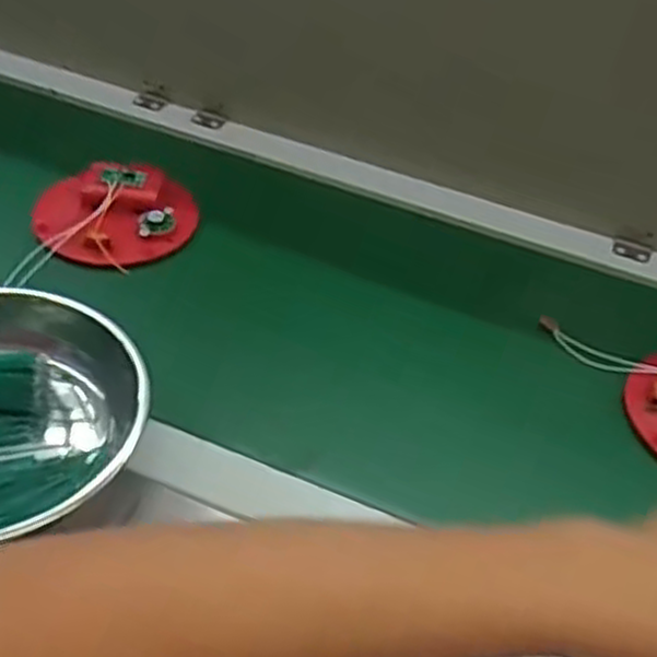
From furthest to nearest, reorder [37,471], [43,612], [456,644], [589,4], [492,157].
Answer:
[492,157], [589,4], [37,471], [456,644], [43,612]

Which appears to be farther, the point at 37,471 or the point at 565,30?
the point at 565,30

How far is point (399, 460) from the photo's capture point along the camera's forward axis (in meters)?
0.61

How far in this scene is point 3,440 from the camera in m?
0.48

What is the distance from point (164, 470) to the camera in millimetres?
453

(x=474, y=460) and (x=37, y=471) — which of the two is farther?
(x=474, y=460)

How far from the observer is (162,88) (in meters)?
0.79

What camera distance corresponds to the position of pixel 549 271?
622 mm

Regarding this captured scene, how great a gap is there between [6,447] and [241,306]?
0.21 meters

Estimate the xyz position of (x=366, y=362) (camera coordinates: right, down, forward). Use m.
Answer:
(0.029, 0.026, 0.632)

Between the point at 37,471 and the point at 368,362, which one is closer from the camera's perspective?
the point at 37,471

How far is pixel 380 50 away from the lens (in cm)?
67.0

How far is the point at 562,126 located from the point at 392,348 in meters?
0.21

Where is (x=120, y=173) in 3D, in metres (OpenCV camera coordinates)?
(-0.164, -0.122, 0.668)

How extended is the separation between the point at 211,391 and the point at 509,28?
342mm

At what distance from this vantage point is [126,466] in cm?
44.3

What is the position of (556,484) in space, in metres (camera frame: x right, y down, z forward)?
(0.160, 0.110, 0.588)

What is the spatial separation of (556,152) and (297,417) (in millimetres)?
282

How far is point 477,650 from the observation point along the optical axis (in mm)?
306

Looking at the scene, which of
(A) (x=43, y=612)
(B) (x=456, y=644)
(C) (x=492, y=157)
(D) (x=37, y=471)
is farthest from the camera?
(C) (x=492, y=157)

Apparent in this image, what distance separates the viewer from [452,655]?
30.5 cm

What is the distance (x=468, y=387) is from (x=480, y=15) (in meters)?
0.27

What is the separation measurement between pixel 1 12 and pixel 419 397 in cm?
60.6
